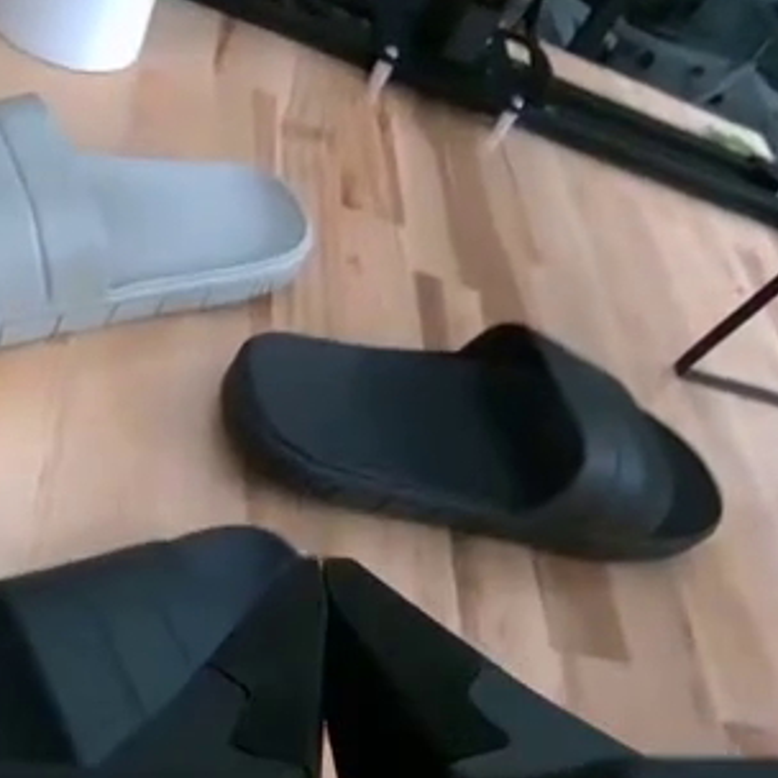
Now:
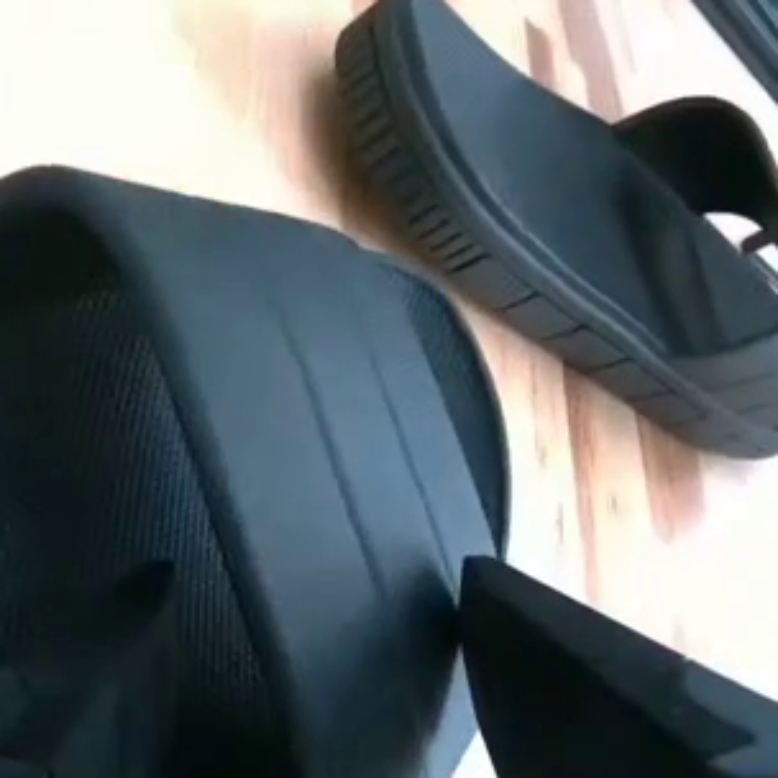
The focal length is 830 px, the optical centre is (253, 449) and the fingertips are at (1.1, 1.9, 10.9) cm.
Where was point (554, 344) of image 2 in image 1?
[434, 520]
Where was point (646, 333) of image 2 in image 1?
[489, 501]
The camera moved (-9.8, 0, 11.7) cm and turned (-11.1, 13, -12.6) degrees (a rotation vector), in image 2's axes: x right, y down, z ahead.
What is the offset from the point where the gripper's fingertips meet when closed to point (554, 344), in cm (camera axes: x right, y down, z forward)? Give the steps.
Match in image 1: (434, 520)
Lens distortion: small
With the camera's turn undone = (434, 520) rotated by (11.1, -13, 12.6) degrees = (242, 376)
Shift in x = 242 - 554 = -312 px
Pixels from centre = 242 - 253 = -11 px
Depth = (focal length * move right - pixels from centre * move ahead) / shift = (830 * (-9.8) - (-11) * 11.7) / (-312) = (-8134 - (-128.7)) / (-312) = -8005.3 / (-312) = 25.7 cm
Right of the camera = (x - centre x) * depth / focal length = (554 - 253) * 25.7 / 830 = 9.3 cm
Down from the camera = (y - centre y) * depth / focal length = (344 - 449) * 25.7 / 830 = -3.3 cm
From the fingertips = (right, down, depth) - fingertips = (9.3, -3.3, 25.7) - (1.1, 1.9, 10.9) = (8.2, -5.2, 14.8) cm
Would closing now pinch that exact spot? no
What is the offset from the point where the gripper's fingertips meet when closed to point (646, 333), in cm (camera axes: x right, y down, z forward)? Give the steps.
Match in image 1: (489, 501)
Lens distortion: small
With the camera's turn undone = (489, 501) rotated by (11.1, -13, 12.6) degrees = (297, 370)
Shift in x = 297 - 646 = -349 px
Pixels from centre = 297 - 253 = 44 px
Depth = (focal length * move right - pixels from centre * move ahead) / shift = (830 * (-9.8) - 44 * 11.7) / (-349) = (-8134 - 514.8) / (-349) = -8648.8 / (-349) = 24.8 cm
Right of the camera = (x - centre x) * depth / focal length = (646 - 253) * 24.8 / 830 = 11.7 cm
Down from the camera = (y - centre y) * depth / focal length = (333 - 449) * 24.8 / 830 = -3.5 cm
From the fingertips = (right, down, depth) - fingertips = (11.7, -3.5, 24.8) - (1.1, 1.9, 10.9) = (10.6, -5.4, 13.9) cm
Would closing now pinch that exact spot? no
